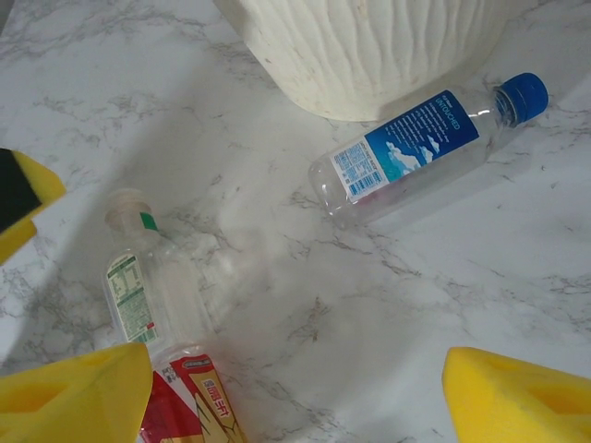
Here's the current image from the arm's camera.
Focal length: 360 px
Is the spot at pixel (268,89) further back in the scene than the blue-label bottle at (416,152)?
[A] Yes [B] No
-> [A] Yes
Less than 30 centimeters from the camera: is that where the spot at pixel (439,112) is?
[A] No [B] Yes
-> [B] Yes
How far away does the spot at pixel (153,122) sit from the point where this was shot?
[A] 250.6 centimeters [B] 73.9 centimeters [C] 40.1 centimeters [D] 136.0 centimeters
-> [C] 40.1 centimeters
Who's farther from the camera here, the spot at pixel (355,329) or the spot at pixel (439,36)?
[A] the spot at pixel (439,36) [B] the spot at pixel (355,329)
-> [B] the spot at pixel (355,329)
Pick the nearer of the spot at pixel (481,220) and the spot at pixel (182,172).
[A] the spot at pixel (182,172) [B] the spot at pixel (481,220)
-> [B] the spot at pixel (481,220)
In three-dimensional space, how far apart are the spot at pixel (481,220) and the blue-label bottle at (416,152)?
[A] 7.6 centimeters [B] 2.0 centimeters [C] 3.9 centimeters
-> [A] 7.6 centimeters
